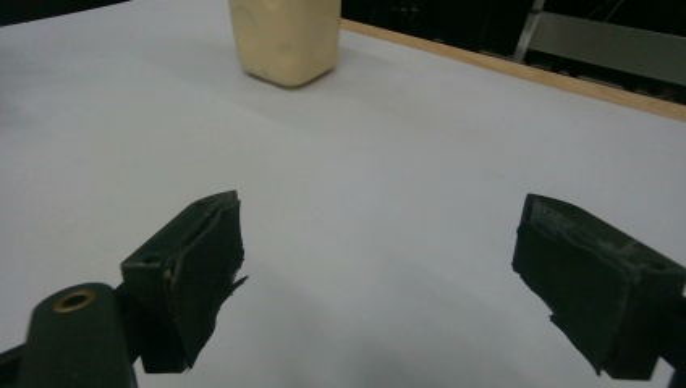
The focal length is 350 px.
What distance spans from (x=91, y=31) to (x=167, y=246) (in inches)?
19.88

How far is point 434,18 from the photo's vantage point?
6.192 ft

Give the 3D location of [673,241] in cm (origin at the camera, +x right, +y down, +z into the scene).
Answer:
(19.9, 2.9, 21.0)

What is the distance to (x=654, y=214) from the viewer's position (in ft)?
0.747

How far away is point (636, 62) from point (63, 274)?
1746mm

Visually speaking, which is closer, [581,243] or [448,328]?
[581,243]

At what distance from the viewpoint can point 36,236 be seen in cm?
19.7

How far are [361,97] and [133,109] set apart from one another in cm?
20.1

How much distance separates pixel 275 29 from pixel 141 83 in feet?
0.483

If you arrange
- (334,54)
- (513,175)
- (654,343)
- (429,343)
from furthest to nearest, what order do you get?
1. (334,54)
2. (513,175)
3. (429,343)
4. (654,343)

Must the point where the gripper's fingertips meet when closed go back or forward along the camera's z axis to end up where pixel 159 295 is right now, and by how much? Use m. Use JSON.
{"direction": "back", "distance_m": 0.050}

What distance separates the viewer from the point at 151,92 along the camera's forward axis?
324 mm

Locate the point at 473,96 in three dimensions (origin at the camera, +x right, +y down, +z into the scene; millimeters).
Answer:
(127, -95, 341)

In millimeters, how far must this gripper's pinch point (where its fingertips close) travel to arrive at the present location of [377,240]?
95

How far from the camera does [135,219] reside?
21.0 cm

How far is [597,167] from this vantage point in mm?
263

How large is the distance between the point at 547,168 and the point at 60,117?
0.389 metres

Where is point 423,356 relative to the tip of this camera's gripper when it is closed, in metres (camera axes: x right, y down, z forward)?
(0.027, 0.066, 0.044)

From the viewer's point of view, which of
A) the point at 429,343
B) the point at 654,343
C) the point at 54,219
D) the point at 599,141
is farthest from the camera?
the point at 599,141

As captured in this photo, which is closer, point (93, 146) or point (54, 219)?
point (54, 219)

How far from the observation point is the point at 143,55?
0.384 m

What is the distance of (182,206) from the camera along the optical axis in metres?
0.218

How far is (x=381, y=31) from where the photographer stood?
20.55 inches

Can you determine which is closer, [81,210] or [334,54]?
[81,210]

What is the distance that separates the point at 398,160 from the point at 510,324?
13.3cm

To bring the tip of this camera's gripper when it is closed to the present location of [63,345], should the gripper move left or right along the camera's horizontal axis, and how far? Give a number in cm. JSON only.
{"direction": "left", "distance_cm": 4.9}

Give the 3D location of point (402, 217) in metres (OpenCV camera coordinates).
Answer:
(0.037, 0.015, 0.218)
